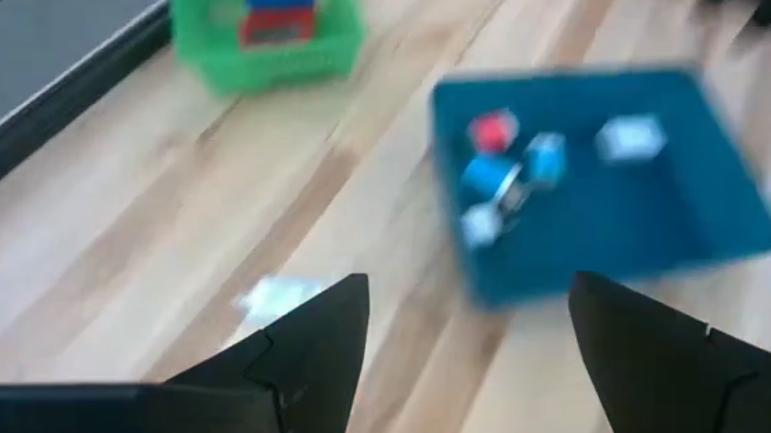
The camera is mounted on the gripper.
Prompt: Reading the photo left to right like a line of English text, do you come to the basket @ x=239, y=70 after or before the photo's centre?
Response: before

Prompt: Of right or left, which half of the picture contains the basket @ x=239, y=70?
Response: left

